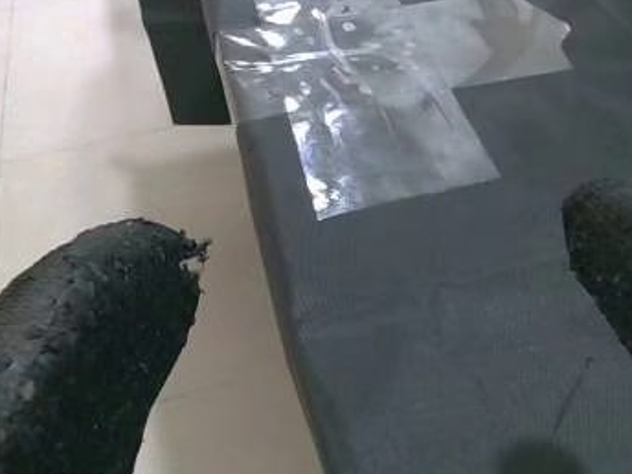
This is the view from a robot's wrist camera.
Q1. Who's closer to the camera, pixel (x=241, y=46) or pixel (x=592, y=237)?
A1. Pixel (x=592, y=237).

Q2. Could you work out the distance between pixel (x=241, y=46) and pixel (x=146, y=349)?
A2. ~19.8 centimetres.

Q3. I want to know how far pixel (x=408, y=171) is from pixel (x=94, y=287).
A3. ~15.3 centimetres.

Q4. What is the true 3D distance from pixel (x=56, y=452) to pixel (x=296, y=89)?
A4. ~19.6 centimetres.

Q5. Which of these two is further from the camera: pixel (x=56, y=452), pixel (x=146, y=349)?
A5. Pixel (x=146, y=349).

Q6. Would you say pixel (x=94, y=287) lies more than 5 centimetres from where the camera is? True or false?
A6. True.

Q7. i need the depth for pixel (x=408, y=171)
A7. ~22.3 centimetres.

